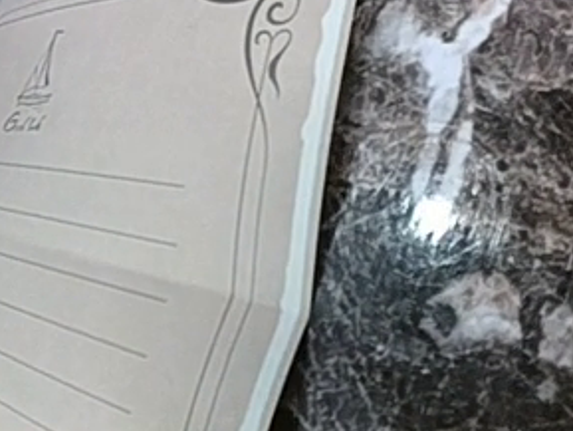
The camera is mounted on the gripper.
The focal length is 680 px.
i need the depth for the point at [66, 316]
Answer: approx. 0.159 metres
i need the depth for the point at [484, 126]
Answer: approx. 0.108 metres
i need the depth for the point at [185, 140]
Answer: approx. 0.146 metres
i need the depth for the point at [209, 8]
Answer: approx. 0.149 metres
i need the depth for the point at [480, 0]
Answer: approx. 0.111 metres
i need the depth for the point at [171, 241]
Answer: approx. 0.144 metres
